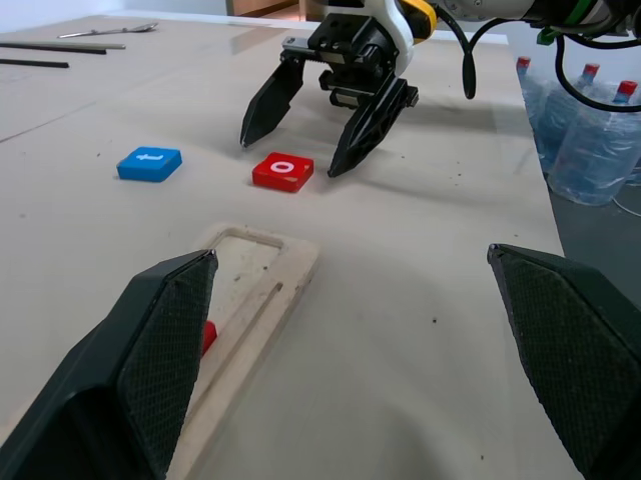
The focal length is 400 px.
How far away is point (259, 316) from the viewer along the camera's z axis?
0.156 metres

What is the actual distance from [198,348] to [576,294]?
0.078 meters

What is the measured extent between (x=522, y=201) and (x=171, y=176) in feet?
0.703

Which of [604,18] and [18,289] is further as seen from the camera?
[604,18]

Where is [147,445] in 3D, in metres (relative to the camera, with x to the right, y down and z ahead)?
(-0.029, 0.034, 0.064)

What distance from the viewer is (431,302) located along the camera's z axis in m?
0.165

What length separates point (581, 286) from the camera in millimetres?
70

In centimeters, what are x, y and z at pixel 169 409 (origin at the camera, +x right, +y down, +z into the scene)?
(-2.8, 3.1, 7.3)

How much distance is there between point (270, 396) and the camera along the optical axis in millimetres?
131

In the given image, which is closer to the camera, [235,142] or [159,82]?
[235,142]

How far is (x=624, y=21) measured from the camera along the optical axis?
0.277 m

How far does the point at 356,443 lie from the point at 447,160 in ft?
0.675

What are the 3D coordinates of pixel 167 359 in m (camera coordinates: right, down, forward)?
(-0.028, 0.022, 0.072)

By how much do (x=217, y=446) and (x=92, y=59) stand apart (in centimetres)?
52.4

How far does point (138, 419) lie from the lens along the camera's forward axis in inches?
2.42

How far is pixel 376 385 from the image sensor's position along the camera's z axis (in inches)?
5.31

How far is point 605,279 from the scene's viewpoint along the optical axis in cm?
7.1

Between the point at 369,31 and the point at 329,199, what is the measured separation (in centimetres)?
11.1

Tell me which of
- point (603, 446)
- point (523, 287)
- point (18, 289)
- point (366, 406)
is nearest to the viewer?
point (603, 446)

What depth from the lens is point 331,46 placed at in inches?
9.71

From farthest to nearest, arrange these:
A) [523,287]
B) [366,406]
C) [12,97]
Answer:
[12,97], [366,406], [523,287]

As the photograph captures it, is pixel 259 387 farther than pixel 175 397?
Yes

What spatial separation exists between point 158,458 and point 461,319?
0.123m
